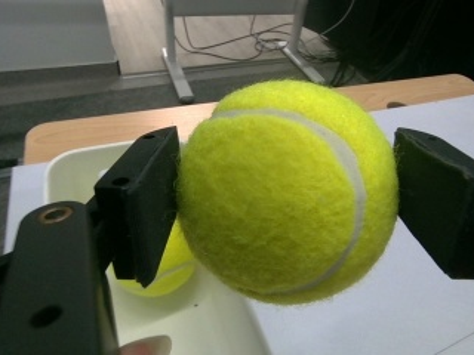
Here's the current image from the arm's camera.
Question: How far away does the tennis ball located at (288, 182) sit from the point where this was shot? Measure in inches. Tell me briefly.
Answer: Depth: 3.2 inches.

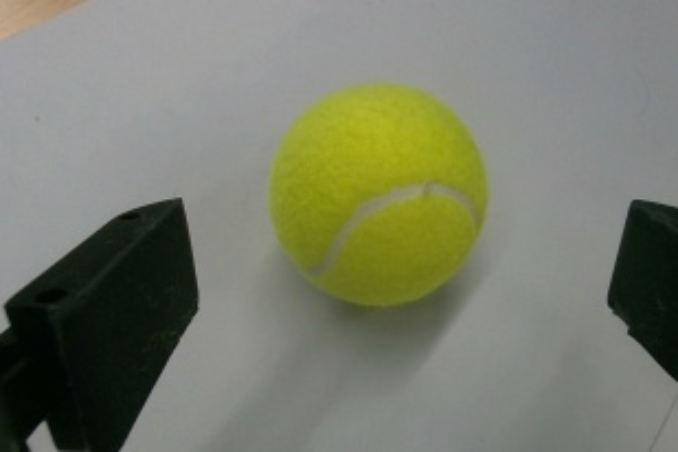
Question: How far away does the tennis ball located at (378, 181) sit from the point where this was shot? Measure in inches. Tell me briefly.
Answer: Depth: 4.6 inches.

